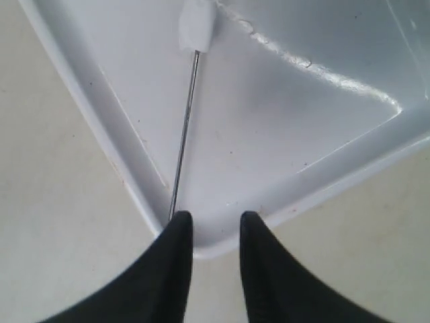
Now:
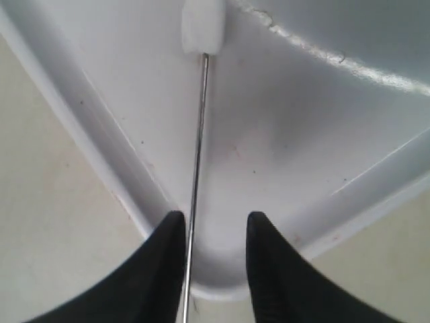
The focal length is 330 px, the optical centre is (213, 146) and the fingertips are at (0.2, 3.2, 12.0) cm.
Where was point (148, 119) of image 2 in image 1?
[145, 102]
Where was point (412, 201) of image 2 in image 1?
[360, 185]
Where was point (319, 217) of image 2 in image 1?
[282, 192]
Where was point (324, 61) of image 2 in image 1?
[293, 65]
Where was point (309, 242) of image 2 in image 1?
[272, 212]
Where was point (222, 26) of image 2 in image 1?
[212, 30]
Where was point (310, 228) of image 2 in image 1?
[273, 201]
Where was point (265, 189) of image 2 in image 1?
[239, 168]
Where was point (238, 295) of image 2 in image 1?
[215, 253]
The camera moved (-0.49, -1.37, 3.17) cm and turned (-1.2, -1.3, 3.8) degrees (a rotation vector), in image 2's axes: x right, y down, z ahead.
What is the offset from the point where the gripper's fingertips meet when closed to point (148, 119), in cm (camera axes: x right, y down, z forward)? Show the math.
Same point in image 1: (145, 102)
Lens distortion: small
Without the rotation = (145, 102) rotated by (1.2, 1.3, -3.8) degrees = (150, 100)
Parallax in y = 100 - 119 = -19 px
Pixels from centre = 100 - 146 = -46 px
Depth = (focal length × move down - pixels from centre × move ahead) / parallax = (330 × (-1.37) - (-46) × 3.17) / (-19) = (-452.1 - (-145.82)) / (-19) = -306.28 / (-19) = 16.1 cm
Right of the camera = (x - centre x) × depth / focal length = (148 - 213) × 16.1 / 330 = -3.2 cm
Down from the camera = (y - centre y) × depth / focal length = (119 - 146) × 16.1 / 330 = -1.3 cm
From the fingertips = (right, down, depth) - fingertips = (-3.2, -1.3, 16.1) - (0.2, 3.2, 12.0) = (-3.4, -4.5, 4.1) cm
If I closed now, would that point be between the fingertips? no
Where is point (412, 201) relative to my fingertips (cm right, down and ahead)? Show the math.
Same point in image 1: (360, 185)
Lens distortion: small
Without the rotation = (360, 185) rotated by (1.2, 1.3, -3.8) degrees = (371, 168)
Parallax in x = 371 - 412 = -41 px
Pixels from centre = 371 - 213 = 158 px
Depth = (focal length × move right - pixels from centre × move ahead) / parallax = (330 × (-0.49) - 158 × 3.17) / (-41) = (-161.7 - 500.86) / (-41) = -662.56 / (-41) = 16.2 cm
Right of the camera ≈ 9.6 cm
Down from the camera ≈ 2.7 cm
From the fingertips = (right, down, depth) - fingertips = (9.6, 2.7, 16.2) - (0.2, 3.2, 12.0) = (9.4, -0.5, 4.2) cm
If I closed now, would that point be between the fingertips? no
